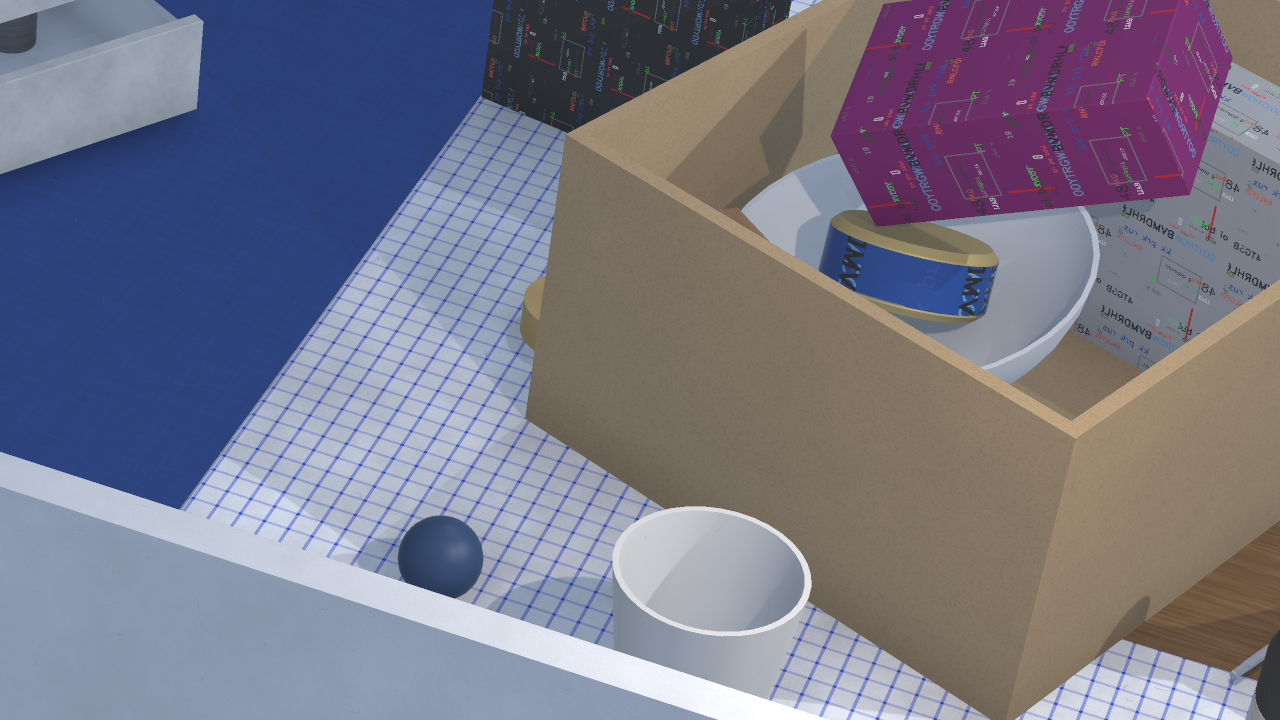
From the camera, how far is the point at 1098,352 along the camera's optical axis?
2.089 m

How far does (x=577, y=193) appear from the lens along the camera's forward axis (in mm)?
1895

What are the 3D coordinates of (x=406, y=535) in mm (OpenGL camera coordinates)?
(-108, -81, -1853)

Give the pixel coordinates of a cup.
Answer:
(708, 592)

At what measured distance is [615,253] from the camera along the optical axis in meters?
1.894

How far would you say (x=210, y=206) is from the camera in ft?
10.503

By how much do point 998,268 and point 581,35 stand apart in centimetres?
29.3

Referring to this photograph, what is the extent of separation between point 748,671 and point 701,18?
1.585 ft

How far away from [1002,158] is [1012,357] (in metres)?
0.095

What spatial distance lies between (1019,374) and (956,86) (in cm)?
14.0

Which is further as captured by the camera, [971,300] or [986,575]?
[971,300]

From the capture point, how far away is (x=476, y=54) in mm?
3434

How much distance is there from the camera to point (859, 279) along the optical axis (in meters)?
1.933

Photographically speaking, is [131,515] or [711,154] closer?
[131,515]

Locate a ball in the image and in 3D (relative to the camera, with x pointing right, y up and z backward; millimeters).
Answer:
(441, 556), at (-91, -90, -1839)

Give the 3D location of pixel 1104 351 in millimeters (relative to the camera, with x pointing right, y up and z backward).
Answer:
(243, 4, -2091)

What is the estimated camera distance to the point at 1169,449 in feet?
6.025

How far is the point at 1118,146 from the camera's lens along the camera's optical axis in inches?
73.29

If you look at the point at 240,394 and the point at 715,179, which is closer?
the point at 715,179
